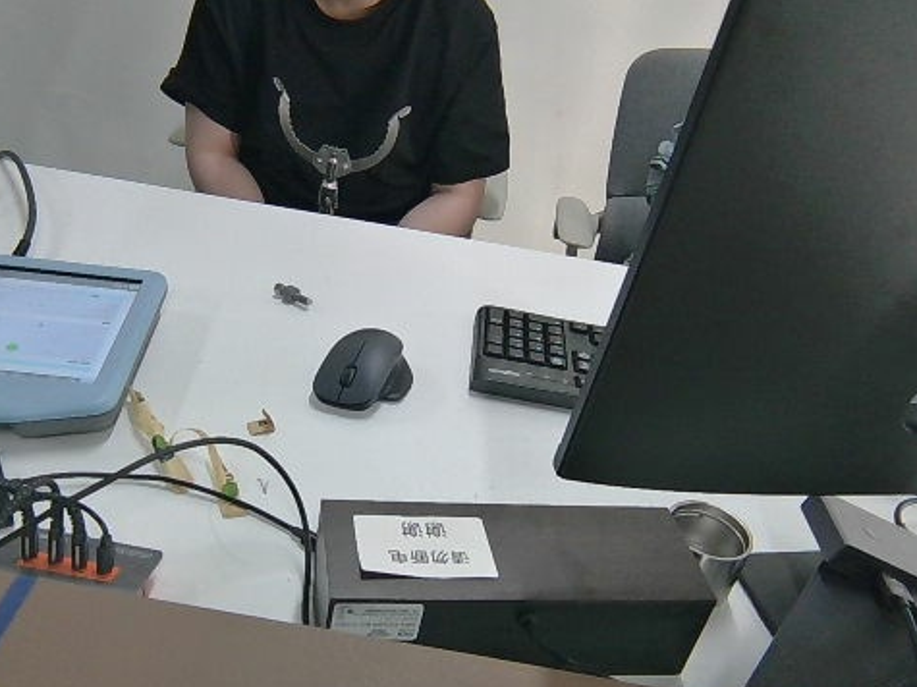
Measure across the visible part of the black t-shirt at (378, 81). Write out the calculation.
Physical size ≈ 51.0 cm
Opposite edges: (173, 70), (501, 89)
Size in pixels = √((501 - 173)² + (89 - 70)²) = 329 px
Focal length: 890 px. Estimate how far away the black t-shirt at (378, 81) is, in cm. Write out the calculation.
Distance = focal length · physical size / size in pixels = 890 · 51.0 / 329 = 138.0 cm
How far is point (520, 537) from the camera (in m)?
0.539
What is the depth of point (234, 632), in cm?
40.8
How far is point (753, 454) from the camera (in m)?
0.476
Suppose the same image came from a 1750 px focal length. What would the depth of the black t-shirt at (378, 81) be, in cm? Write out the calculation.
Distance = focal length · physical size / size in pixels = 1750 · 51.0 / 329 = 271.3 cm
